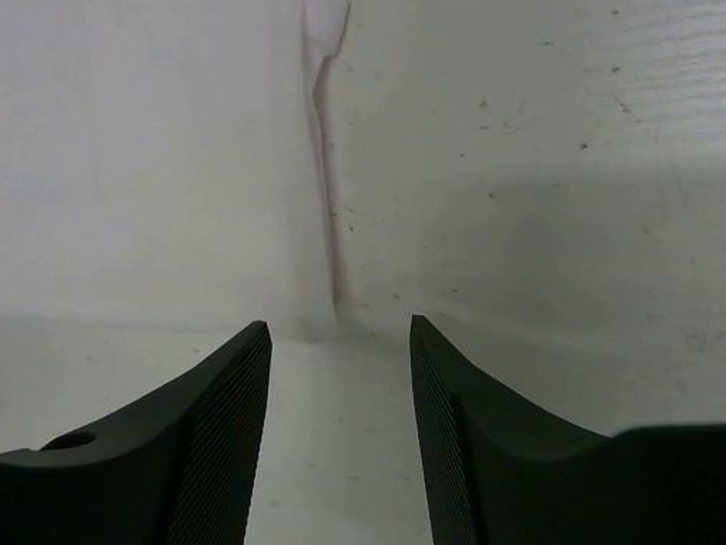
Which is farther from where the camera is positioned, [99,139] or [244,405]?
[99,139]

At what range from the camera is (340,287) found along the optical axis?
6.87 inches

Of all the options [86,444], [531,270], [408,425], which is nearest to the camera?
[86,444]

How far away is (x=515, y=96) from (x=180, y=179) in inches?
4.92

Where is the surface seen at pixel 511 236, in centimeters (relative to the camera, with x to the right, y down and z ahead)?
(3.8, -0.9, 14.4)

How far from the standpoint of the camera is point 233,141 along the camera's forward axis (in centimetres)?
18.8

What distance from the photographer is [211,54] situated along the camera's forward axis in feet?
0.613

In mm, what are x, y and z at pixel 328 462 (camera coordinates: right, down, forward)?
(-12, 64, 189)

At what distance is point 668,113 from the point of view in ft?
0.396

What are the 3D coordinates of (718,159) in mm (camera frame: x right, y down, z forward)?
(75, -24, 117)

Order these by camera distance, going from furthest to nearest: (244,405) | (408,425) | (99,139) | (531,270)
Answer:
(99,139), (408,425), (531,270), (244,405)

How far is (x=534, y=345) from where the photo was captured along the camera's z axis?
14.5 centimetres

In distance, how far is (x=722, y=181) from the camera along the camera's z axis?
0.386 feet

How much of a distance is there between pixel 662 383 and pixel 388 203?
0.083m

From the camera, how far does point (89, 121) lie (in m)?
0.228

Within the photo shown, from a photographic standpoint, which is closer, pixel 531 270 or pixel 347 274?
pixel 531 270

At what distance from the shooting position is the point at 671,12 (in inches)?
4.61

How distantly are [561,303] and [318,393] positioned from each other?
85 mm

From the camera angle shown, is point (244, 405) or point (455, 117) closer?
point (244, 405)

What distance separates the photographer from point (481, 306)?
151 millimetres

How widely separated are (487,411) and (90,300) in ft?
0.704

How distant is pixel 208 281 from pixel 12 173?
139mm

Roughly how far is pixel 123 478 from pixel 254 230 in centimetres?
13.3
